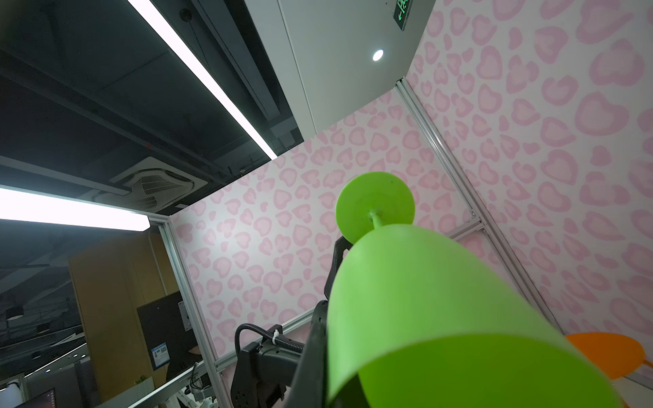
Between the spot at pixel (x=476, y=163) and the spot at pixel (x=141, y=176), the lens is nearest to the spot at pixel (x=476, y=163).
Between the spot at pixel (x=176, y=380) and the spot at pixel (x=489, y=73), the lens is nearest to the spot at pixel (x=489, y=73).
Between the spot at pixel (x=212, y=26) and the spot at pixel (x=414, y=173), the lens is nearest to the spot at pixel (x=414, y=173).
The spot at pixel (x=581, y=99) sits 0.402 meters from the camera.
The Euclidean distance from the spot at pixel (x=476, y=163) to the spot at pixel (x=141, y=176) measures 2.864 meters.
